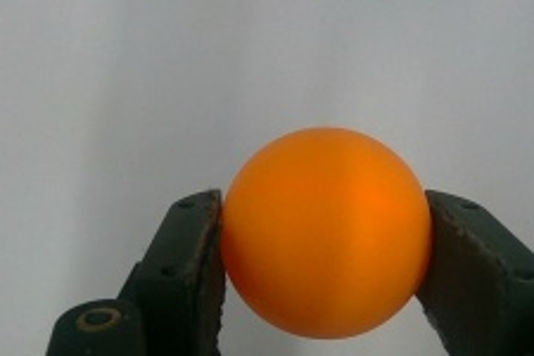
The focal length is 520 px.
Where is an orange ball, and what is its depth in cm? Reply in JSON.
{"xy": [323, 210], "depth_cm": 7.6}
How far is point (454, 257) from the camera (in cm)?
7.9
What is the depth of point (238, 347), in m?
0.220
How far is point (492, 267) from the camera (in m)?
0.068
